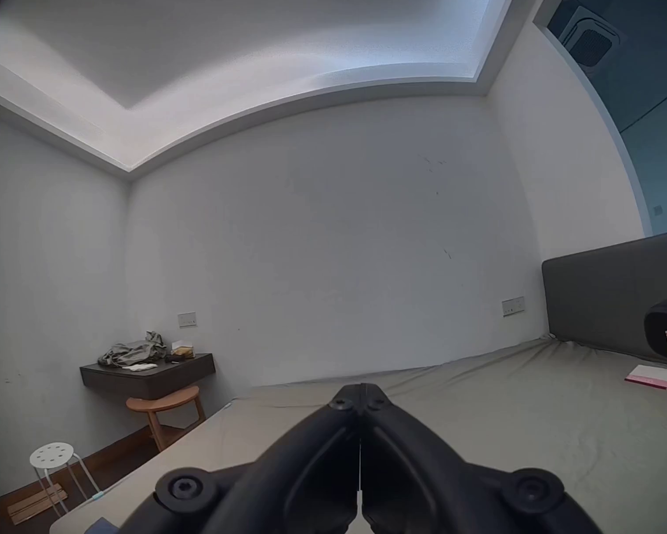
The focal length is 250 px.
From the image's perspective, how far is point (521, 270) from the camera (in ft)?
4.212

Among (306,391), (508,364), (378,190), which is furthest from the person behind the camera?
(378,190)

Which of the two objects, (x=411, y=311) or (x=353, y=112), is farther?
(x=353, y=112)

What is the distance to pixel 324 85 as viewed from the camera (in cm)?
150.2

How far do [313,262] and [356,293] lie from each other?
0.315 m

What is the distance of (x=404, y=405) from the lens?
903mm

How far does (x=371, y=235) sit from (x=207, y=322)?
1.235 meters

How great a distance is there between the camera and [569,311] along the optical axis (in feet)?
3.161

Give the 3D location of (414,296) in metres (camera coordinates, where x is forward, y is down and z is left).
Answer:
(1.380, 0.169, -0.466)

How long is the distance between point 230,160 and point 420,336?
177.6 centimetres

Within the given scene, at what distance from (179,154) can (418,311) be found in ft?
7.200

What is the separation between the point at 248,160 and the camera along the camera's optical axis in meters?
1.643

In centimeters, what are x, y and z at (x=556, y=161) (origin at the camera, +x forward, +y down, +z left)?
(94.1, -62.7, -123.1)

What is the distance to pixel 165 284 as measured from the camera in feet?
5.427

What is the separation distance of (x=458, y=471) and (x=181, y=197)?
2155 millimetres

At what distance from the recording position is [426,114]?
1490 mm

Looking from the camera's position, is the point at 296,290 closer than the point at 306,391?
No

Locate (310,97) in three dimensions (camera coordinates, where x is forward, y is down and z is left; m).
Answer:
(1.479, -1.172, 0.183)

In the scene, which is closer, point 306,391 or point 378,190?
point 306,391

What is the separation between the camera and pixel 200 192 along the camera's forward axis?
1.678 meters

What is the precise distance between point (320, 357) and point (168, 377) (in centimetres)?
90.1

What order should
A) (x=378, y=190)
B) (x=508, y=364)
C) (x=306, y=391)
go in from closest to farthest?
(x=508, y=364), (x=306, y=391), (x=378, y=190)

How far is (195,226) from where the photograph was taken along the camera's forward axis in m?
1.654
